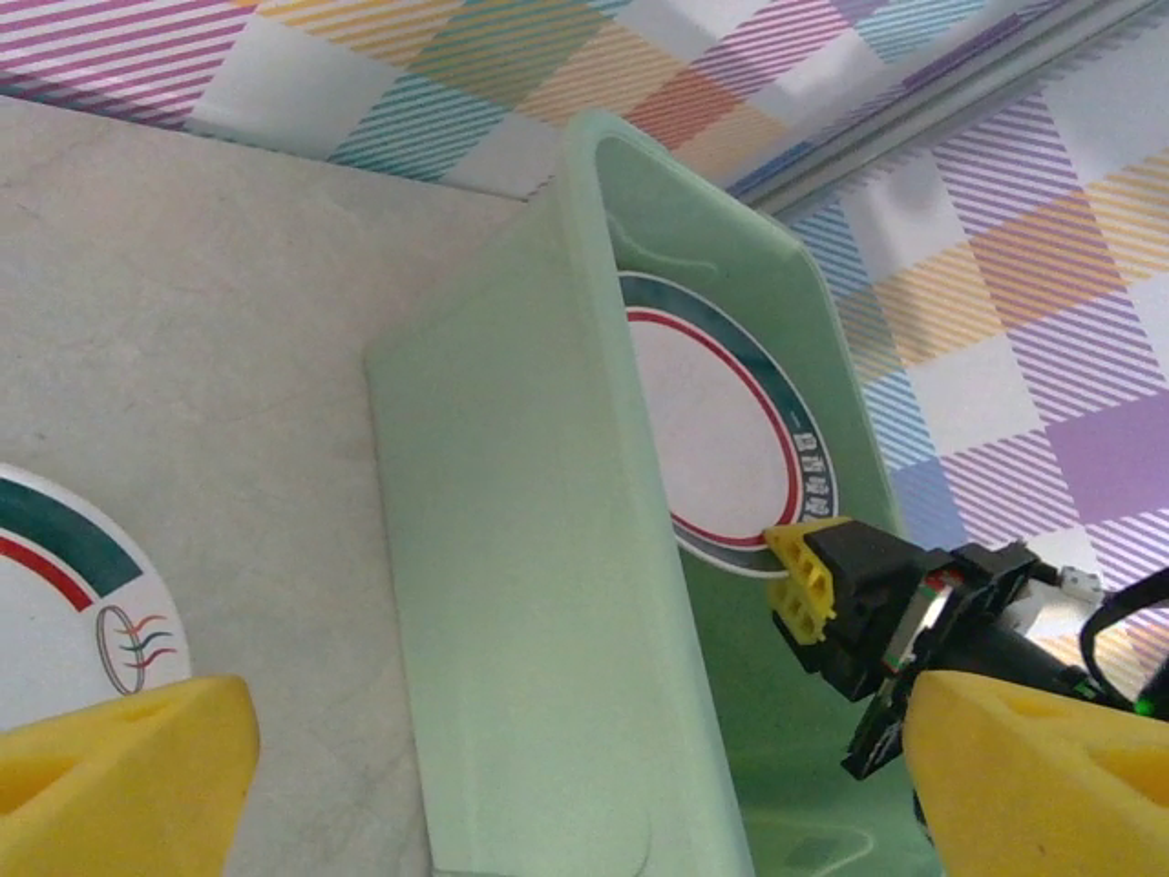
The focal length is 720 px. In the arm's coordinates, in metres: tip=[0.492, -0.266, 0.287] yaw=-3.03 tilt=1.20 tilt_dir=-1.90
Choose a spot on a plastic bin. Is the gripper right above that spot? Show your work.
Plastic bin: pixel (578, 753)
Spot straight below the gripper: (22, 816)
Error right in the picture ≈ 0.142 m
Error up in the picture ≈ 0.020 m
Picture right, in the arm's axes = (cos(yaw), sin(yaw)) = (cos(-3.03), sin(-3.03)) = (-0.994, -0.111)
Picture up, in the arm's axes = (-sin(yaw), cos(yaw)) = (0.111, -0.994)
Move = error right × picture right + error up × picture up = 0.142 × (-0.994, -0.111) + 0.020 × (0.111, -0.994) = (-0.139, -0.036) m
Goal = tip + move = (0.492, -0.266) + (-0.139, -0.036) = (0.353, -0.302) m
Distance to move = √((-0.139)² + (-0.036)²) = 0.144 m
Lined up (within 0.02 m)? 0.144 ≥ 0.02, so no
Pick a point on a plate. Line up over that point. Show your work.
Plate: pixel (744, 461)
Spot straight below the gripper: (22, 816)
Error right in the picture ≈ 0.232 m
Error up in the picture ≈ 0.169 m
Picture right, in the arm's axes = (cos(yaw), sin(yaw)) = (cos(-3.03), sin(-3.03)) = (-0.994, -0.111)
Picture up, in the arm's axes = (-sin(yaw), cos(yaw)) = (0.111, -0.994)
Move = error right × picture right + error up × picture up = 0.232 × (-0.994, -0.111) + 0.169 × (0.111, -0.994) = (-0.212, -0.194) m
Goal = tip + move = (0.492, -0.266) + (-0.212, -0.194) = (0.280, -0.460) m
Distance to move = √((-0.212)² + (-0.194)²) = 0.287 m
Lined up already (within 0.02 m)? 0.287 ≥ 0.02, so no
